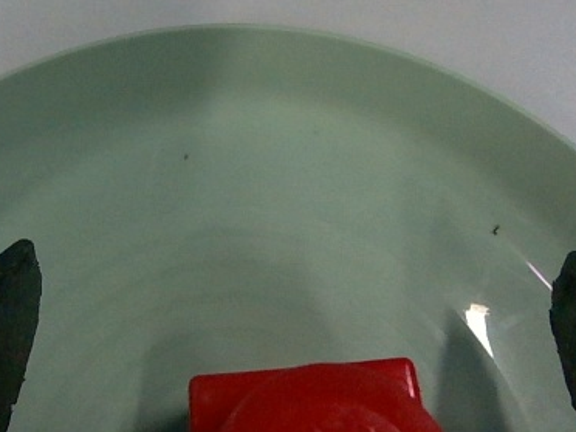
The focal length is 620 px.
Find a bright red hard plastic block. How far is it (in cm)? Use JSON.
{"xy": [353, 421], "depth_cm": 7.5}
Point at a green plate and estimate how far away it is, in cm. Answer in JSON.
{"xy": [239, 197], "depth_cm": 13.2}
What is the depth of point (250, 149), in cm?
13.7
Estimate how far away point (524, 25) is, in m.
0.165
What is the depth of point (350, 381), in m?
0.078
